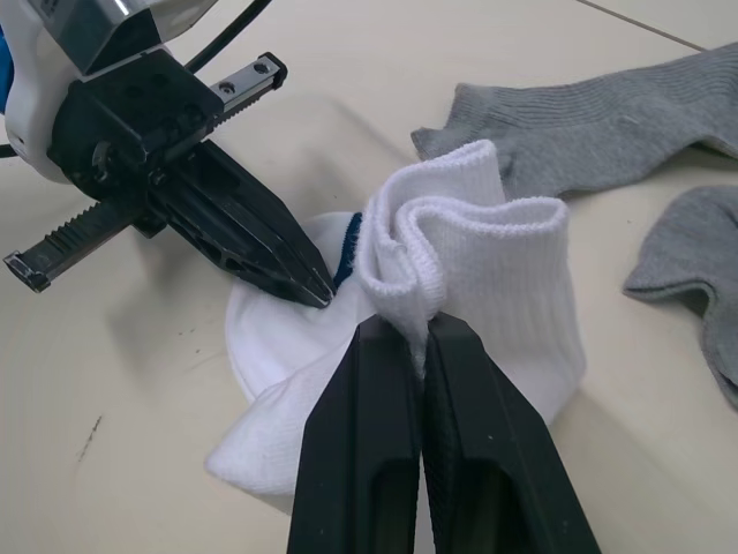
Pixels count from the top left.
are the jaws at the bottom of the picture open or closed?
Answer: closed, pinching the fabric
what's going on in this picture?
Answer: two black robot grippers are at a white sock on a pale surface, with grey socks lying off to the right.
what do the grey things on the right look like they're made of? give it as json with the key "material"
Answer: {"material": "knit fabric"}
Who's farther from the camera here, the white sock near (473,237) or the surface at (151,305)?
Answer: the surface at (151,305)
Depth ordering question: the surface at (572,360) in front of the surface at (321,225) relative to the camera?
Answer: yes
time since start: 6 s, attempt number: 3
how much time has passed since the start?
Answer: 6 s
